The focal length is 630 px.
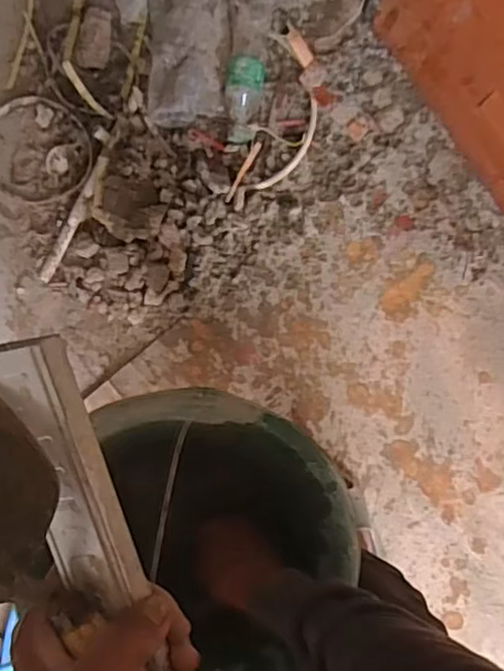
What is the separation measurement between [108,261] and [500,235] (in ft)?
2.241

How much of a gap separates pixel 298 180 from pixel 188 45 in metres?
0.269

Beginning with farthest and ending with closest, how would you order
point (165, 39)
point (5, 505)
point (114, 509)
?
point (165, 39) → point (114, 509) → point (5, 505)

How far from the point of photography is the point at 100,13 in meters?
1.126

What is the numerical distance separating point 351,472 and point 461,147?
0.583 m

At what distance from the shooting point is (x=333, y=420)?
44.42 inches

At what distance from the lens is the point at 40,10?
1130 mm

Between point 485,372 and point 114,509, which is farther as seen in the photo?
point 485,372

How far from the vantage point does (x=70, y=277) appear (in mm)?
1110

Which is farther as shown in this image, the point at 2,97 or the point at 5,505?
the point at 2,97

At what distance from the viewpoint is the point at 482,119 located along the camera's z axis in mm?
1062

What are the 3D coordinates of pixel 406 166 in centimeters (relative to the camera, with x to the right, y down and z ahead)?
(26.2, -27.9, 116.5)

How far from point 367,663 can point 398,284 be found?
848 millimetres

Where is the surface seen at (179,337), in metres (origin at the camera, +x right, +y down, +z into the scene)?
(-0.130, 0.008, 1.123)

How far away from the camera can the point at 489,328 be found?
1.149 metres

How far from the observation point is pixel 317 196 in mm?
1149

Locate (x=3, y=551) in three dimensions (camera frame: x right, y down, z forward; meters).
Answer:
(-0.109, 0.095, 0.258)

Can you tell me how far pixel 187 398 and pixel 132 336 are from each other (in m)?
0.658

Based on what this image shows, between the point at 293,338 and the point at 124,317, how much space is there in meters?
0.299

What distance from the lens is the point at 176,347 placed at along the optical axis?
1.122 m

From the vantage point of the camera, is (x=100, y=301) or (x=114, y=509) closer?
(x=114, y=509)

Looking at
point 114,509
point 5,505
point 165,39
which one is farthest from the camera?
point 165,39

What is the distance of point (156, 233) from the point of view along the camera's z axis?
107.0 cm
